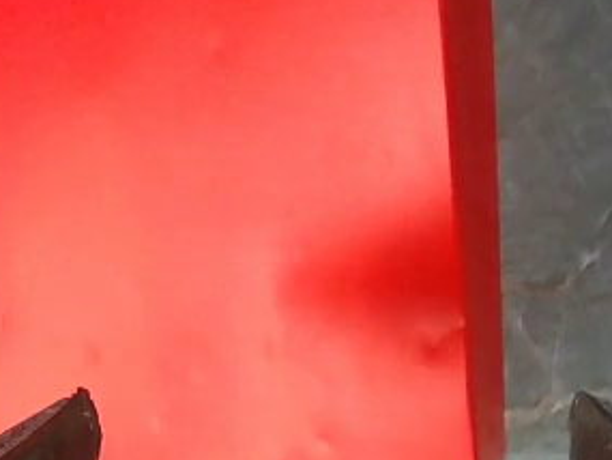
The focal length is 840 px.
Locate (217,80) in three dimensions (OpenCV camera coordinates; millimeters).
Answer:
(-18, -30, 177)

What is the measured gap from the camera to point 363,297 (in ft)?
0.572

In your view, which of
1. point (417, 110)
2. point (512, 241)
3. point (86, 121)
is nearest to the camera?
point (417, 110)

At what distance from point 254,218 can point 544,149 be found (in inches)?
3.43

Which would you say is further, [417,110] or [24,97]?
[24,97]

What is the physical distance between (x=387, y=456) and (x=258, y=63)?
0.285 feet

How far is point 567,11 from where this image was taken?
0.702 ft

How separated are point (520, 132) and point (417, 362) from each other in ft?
0.267

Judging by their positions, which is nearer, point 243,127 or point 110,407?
point 243,127

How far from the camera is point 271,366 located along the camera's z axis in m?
0.185

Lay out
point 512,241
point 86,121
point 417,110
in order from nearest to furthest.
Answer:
point 417,110, point 86,121, point 512,241

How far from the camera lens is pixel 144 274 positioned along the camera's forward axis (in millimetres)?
193

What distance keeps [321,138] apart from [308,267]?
0.027 meters

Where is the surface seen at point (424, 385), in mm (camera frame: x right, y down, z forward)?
(25, 33, 173)

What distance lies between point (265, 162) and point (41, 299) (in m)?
0.070

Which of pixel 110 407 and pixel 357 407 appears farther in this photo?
pixel 110 407

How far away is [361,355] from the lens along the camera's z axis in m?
0.177

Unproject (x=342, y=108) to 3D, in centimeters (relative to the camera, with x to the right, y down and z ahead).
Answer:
(0.7, -2.4, 16.9)

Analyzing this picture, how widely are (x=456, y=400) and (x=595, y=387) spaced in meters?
0.075

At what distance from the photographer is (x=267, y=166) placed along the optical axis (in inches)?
6.96

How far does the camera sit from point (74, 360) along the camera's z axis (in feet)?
0.672

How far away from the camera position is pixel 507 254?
0.231 metres

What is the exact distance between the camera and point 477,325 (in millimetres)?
180
